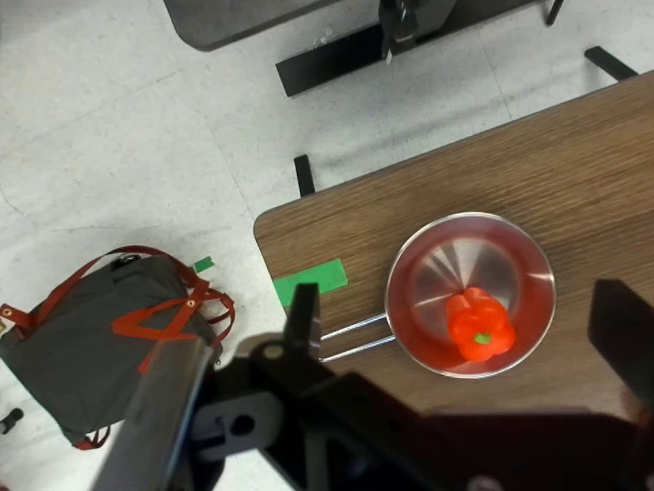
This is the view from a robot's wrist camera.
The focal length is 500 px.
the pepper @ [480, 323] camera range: 15 inches
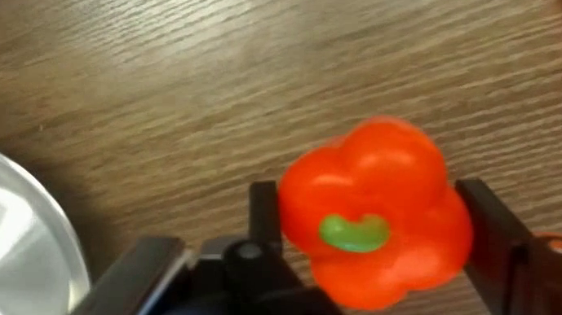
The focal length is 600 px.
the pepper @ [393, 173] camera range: 6 inches
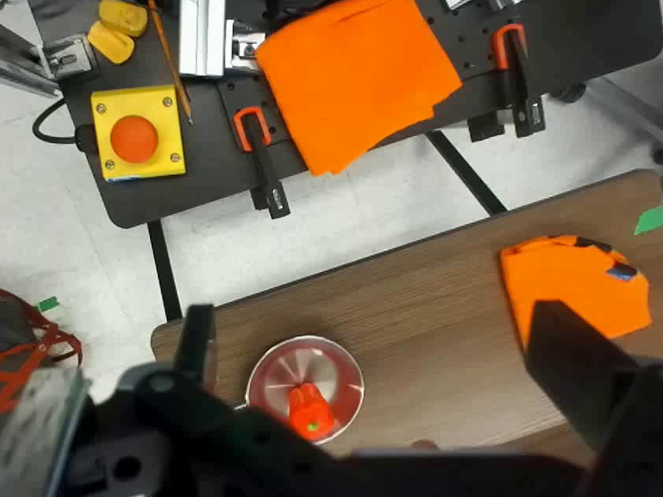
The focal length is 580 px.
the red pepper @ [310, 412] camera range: 26 inches
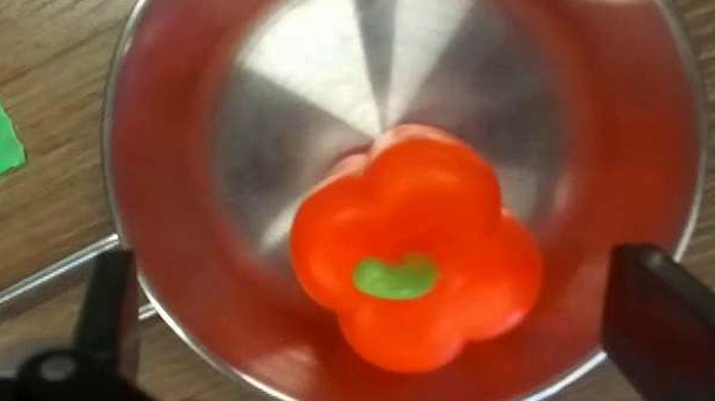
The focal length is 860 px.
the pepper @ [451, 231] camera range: 8 inches
